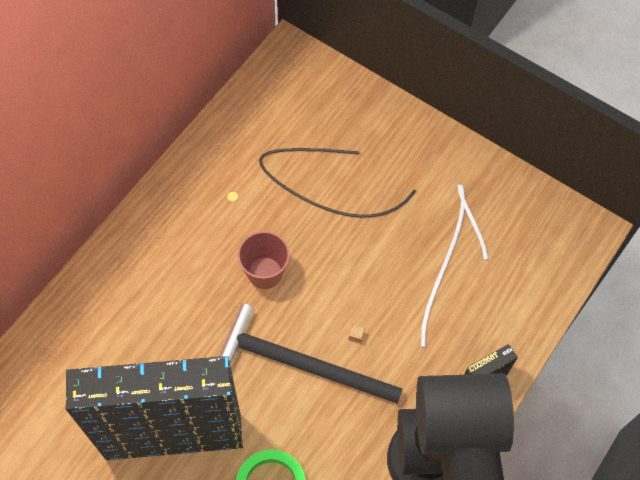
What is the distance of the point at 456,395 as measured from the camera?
3.806 feet

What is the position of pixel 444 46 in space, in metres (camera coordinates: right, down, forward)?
(0.203, -0.316, 1.654)

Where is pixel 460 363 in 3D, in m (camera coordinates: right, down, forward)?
(0.224, 0.197, 1.617)

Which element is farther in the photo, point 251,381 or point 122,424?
point 251,381

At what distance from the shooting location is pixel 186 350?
1620 mm

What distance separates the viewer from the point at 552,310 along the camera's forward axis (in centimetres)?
165.8

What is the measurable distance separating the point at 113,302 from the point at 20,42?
0.506 meters

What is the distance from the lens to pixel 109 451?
1.495 metres

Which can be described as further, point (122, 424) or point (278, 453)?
point (278, 453)

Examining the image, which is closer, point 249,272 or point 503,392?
point 503,392

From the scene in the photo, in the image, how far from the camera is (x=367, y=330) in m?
1.639

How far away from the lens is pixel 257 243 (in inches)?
64.84

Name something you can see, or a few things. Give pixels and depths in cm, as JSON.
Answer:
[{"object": "hammer", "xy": [299, 359], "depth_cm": 159.0}]

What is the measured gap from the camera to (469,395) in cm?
116.0

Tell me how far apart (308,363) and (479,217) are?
397 millimetres

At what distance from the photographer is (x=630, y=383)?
99.91 inches

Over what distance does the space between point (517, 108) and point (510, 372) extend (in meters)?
0.431

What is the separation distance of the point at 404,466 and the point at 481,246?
45.4 cm
